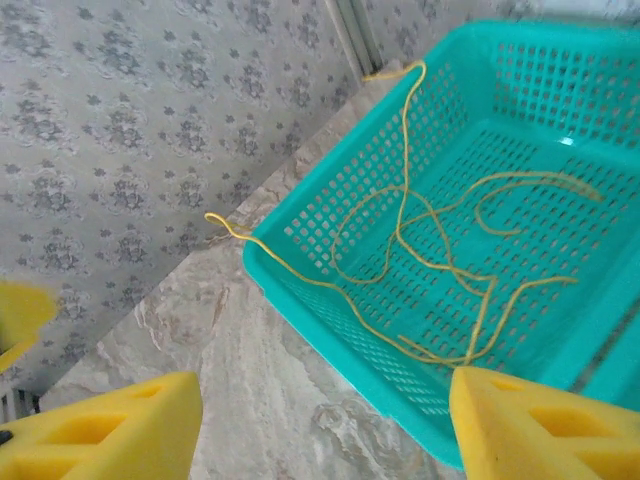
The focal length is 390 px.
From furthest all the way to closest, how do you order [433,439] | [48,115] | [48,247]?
[48,247], [48,115], [433,439]

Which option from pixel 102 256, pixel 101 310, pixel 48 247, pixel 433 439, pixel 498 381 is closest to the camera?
pixel 498 381

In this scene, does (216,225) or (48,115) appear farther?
(216,225)

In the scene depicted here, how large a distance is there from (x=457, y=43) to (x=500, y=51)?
0.142 ft

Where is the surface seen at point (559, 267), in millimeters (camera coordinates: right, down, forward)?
(207, 24, 337)

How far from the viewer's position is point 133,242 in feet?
1.826

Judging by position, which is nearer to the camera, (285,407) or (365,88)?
(285,407)

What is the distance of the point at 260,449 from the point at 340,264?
194 millimetres

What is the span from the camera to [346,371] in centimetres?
25.7

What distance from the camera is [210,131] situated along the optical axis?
0.549 m

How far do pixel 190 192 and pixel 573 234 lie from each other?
481 millimetres

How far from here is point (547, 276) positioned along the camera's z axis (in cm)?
33.6

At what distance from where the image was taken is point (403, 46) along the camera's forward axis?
1.869 ft

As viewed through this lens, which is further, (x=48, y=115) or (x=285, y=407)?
(x=48, y=115)

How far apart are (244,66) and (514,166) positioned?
371mm

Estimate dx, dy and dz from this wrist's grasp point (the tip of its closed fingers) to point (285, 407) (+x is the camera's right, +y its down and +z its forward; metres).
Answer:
(-0.035, 0.124, 0.279)

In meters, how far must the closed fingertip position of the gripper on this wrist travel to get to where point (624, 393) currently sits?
0.193

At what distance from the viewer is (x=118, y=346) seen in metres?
0.506

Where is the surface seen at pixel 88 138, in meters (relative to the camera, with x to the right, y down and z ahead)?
(-0.277, -0.121, 0.460)

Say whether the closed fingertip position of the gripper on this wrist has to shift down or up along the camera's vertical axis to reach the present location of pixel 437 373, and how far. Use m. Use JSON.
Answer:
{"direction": "down", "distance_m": 0.077}

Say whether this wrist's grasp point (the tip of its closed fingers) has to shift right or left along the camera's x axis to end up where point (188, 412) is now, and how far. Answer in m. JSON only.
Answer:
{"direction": "left", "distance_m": 0.031}

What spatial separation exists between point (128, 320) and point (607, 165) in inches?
23.01

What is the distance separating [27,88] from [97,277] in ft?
0.840

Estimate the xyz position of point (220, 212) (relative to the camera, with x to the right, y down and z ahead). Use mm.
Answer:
(-161, -45, 622)

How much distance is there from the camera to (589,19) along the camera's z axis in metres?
0.355

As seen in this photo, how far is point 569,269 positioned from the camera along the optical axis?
1.087 ft

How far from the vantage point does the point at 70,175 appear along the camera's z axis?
46.6 cm
